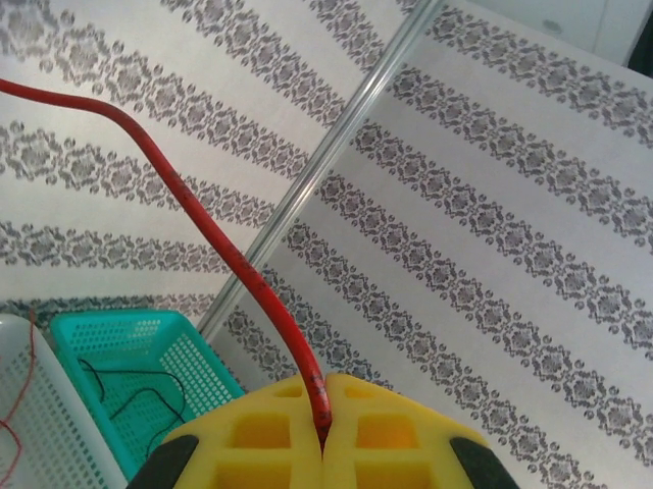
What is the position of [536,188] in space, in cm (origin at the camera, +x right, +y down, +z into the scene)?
(38.4, -10.5, 70.7)

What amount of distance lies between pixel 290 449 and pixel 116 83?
0.56 m

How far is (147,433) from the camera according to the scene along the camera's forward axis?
65.3 cm

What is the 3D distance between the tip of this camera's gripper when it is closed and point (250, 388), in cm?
93.0

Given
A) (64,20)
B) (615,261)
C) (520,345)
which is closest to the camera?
(64,20)

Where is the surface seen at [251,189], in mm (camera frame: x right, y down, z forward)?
(-139, -118, 817)

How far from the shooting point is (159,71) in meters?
0.53

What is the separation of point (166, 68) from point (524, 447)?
0.83 metres

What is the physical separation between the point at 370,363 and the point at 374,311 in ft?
0.35

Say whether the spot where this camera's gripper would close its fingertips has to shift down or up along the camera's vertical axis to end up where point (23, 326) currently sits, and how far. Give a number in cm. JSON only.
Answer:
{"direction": "down", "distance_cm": 7.6}

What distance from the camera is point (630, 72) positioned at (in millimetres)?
650

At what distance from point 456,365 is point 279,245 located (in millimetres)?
464

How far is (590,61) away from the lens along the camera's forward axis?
67.8cm

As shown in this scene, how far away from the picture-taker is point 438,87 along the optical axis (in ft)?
2.62

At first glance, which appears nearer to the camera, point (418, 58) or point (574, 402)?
point (574, 402)

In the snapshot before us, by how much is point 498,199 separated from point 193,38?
1.871ft

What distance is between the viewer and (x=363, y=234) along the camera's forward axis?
0.85 metres

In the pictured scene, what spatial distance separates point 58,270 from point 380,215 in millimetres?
583

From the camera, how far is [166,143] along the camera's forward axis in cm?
60.7

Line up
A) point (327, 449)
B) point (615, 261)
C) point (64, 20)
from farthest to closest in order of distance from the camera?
point (615, 261)
point (64, 20)
point (327, 449)

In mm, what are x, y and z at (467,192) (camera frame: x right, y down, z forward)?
(281, -106, 761)

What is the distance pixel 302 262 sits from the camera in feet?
3.01

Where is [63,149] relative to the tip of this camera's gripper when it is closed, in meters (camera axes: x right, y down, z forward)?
(-0.325, -0.159, 0.409)

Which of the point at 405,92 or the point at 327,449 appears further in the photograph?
the point at 405,92

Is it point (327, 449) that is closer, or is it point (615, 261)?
point (327, 449)

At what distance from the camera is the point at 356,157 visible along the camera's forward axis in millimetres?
871

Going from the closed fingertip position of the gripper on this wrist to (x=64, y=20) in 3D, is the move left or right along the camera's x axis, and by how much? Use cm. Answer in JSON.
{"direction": "left", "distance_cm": 27.1}
